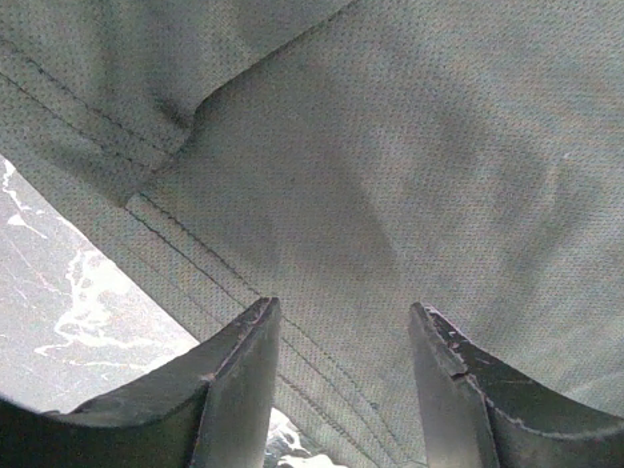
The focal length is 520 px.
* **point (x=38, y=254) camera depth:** 16.2cm
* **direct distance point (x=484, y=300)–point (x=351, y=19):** 10.0cm
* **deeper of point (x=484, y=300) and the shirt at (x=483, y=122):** Point (x=484, y=300)
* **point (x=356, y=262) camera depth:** 16.2cm
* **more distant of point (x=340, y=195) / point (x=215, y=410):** Point (x=340, y=195)
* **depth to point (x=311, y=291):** 16.9cm
